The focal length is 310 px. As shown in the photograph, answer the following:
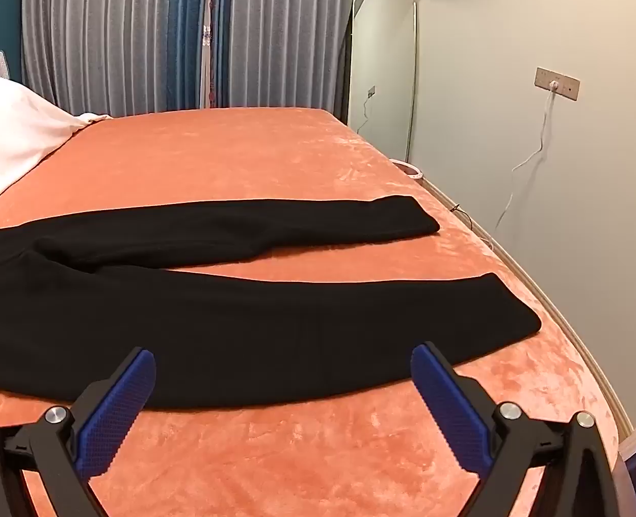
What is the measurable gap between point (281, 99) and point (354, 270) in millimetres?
1797

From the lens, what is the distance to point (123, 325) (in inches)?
10.92

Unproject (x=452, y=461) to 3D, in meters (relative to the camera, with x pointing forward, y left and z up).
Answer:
(0.203, -0.117, -0.166)

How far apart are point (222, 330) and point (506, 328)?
1.079 feet

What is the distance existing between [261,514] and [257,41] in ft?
6.930

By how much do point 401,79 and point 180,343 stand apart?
2.467 meters

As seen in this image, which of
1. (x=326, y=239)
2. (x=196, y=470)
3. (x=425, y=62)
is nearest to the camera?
(x=196, y=470)

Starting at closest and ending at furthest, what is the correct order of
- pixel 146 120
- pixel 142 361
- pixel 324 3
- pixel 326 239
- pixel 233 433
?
pixel 142 361
pixel 233 433
pixel 326 239
pixel 146 120
pixel 324 3

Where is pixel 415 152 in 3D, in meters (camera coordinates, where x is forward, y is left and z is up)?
(2.077, -0.705, 0.746)

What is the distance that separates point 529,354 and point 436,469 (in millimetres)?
197

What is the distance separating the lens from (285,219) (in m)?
0.487

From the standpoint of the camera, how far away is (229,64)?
64.23 inches

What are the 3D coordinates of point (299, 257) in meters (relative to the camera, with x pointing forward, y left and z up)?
(0.428, 0.025, 0.002)

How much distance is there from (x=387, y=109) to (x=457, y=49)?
106.2 centimetres

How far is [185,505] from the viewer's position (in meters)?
0.153

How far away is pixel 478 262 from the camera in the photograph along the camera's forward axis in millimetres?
459

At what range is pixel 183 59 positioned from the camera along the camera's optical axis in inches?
60.75

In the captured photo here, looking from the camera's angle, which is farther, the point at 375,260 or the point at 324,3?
the point at 324,3

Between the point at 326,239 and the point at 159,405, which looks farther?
the point at 326,239

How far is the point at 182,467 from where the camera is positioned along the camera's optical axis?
0.585 feet

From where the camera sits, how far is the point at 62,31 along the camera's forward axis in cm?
113.8

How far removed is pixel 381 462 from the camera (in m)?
0.205

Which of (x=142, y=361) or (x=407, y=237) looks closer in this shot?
(x=142, y=361)
